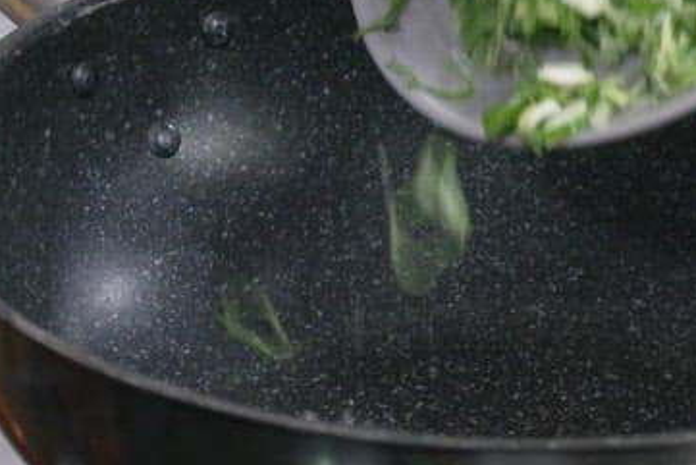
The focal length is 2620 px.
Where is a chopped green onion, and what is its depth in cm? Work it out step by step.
Pixel: (253, 321)
Opposite edges: (224, 286), (286, 359)
Apparent span = √((286 − 224)² + (359 − 286)²) = 96 px
Actual span ≈ 2.6 cm
Distance from the camera = focal length × actual span / apparent span = 2620 × 2.6 / 96 = 71.0 cm
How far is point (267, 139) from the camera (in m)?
0.72
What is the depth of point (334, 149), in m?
0.73
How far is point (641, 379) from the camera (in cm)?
71.2
